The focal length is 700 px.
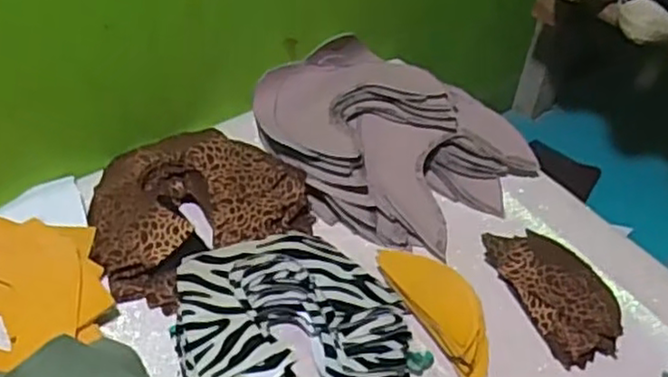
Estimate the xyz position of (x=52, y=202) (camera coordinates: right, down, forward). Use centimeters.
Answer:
(-25.7, 1.3, 64.2)

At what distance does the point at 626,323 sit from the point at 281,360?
30.4 cm

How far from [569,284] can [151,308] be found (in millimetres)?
359

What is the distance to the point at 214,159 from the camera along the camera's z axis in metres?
0.68

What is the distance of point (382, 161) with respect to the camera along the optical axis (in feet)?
2.25

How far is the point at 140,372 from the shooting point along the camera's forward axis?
531 millimetres

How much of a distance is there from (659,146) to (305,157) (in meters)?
0.65

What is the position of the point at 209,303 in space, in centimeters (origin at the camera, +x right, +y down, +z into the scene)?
(-9.5, 8.7, 53.8)

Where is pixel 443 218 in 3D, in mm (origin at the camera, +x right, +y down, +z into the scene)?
(103, 29, 663)

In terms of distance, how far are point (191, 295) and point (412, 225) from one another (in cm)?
21.8

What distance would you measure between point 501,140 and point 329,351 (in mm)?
302

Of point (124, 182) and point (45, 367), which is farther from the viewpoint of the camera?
point (124, 182)

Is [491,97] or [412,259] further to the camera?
[491,97]

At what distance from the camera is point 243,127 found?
750mm

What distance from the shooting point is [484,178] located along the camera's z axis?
2.306 ft

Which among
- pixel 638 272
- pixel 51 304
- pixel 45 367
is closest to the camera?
pixel 45 367

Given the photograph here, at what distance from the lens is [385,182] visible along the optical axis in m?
0.67

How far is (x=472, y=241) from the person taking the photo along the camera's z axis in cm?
65.6

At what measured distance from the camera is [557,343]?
58.3cm

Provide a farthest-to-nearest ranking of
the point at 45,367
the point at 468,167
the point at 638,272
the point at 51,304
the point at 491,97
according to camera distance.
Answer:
the point at 491,97 → the point at 468,167 → the point at 638,272 → the point at 51,304 → the point at 45,367

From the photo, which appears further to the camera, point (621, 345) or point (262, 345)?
point (621, 345)

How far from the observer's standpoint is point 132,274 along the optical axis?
598 millimetres

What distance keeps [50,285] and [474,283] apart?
0.36 meters
